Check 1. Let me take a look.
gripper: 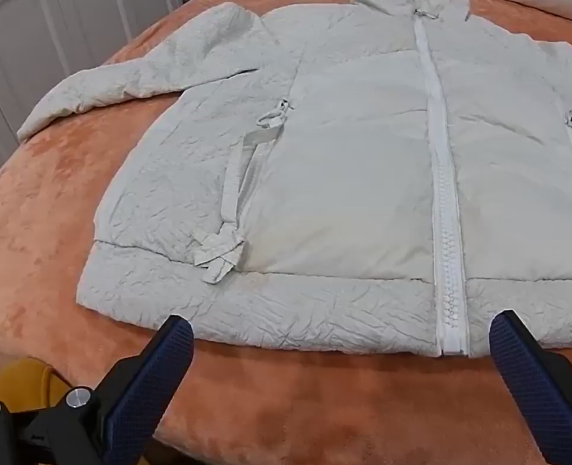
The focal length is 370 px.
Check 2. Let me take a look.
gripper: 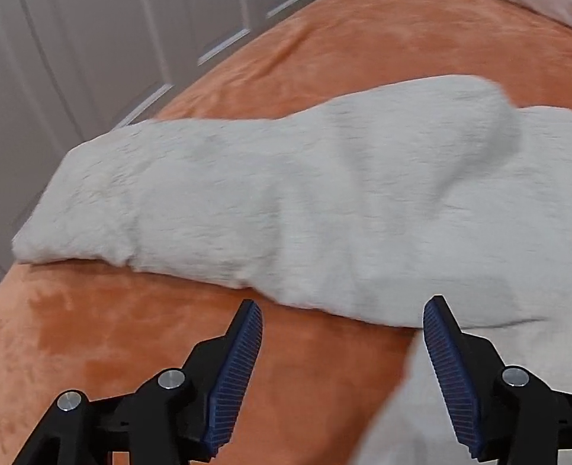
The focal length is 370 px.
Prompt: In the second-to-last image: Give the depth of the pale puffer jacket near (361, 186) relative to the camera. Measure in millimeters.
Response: That's 243 millimeters.

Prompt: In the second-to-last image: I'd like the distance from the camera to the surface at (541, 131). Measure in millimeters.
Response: 267 millimeters from the camera.

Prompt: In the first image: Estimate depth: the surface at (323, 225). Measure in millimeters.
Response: 225 millimeters.

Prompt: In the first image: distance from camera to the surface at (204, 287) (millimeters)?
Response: The depth is 227 millimeters.

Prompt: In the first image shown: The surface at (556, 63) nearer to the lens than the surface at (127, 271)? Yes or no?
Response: no

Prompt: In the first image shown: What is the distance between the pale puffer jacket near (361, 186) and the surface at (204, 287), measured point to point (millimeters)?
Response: Around 122 millimeters, point to point.

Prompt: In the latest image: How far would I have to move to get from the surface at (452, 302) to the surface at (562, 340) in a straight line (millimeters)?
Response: Around 78 millimeters.

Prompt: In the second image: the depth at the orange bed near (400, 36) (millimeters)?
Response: 418 millimeters.

